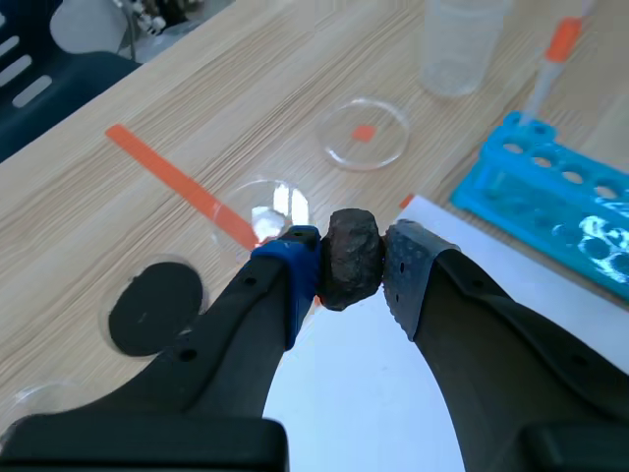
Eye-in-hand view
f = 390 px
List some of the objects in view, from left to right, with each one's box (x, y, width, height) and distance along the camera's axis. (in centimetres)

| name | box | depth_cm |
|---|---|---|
| dark blue plastic chair | [0, 0, 140, 162] | 98.4 |
| clear petri dish | [0, 382, 95, 69] | 29.4 |
| orange tape strip | [105, 125, 152, 126] | 38.3 |
| black disc | [108, 263, 95, 94] | 32.2 |
| clear petri dish | [215, 179, 97, 89] | 34.9 |
| white paper sheet | [265, 198, 364, 274] | 27.5 |
| clear petri dish | [316, 97, 94, 74] | 39.6 |
| orange tape strip | [352, 125, 24, 19] | 39.6 |
| clear plastic cup | [420, 0, 93, 97] | 35.0 |
| blue tube rack | [451, 112, 178, 188] | 31.2 |
| plastic pipette | [520, 0, 76, 126] | 21.6 |
| orange tape strip | [545, 18, 37, 45] | 21.6 |

